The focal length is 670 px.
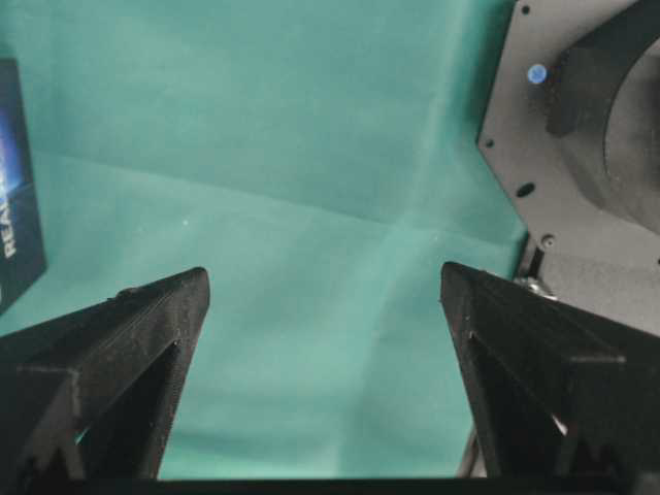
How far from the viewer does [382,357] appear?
48.4 centimetres

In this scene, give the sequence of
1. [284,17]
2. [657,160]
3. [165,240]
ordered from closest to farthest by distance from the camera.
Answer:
[657,160] < [284,17] < [165,240]

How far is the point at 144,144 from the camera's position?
42.9 centimetres

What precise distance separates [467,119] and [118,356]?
354 mm

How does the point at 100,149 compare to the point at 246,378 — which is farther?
the point at 246,378

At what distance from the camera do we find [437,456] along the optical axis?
514mm

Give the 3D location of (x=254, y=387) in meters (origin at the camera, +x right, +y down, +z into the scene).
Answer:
(-0.053, 0.097, 0.493)

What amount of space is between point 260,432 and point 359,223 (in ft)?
0.596

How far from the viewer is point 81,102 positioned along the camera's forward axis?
0.419 m

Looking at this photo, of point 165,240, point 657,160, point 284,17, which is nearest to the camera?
point 657,160

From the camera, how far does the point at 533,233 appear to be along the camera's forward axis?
428 mm

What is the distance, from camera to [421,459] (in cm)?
51.6

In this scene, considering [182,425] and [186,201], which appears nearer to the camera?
[186,201]

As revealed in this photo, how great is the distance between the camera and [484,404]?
0.126 m

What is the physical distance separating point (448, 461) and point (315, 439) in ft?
0.342

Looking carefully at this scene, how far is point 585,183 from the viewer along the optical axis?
416 mm

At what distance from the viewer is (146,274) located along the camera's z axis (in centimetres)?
46.1

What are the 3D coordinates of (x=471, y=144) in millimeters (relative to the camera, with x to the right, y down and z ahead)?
(93, -70, 425)

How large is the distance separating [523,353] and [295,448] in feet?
1.416

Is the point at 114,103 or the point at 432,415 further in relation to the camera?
the point at 432,415

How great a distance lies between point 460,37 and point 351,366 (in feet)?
0.775

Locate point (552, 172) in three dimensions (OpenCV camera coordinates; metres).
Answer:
(0.140, -0.052, 0.415)

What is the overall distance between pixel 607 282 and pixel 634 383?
391 millimetres
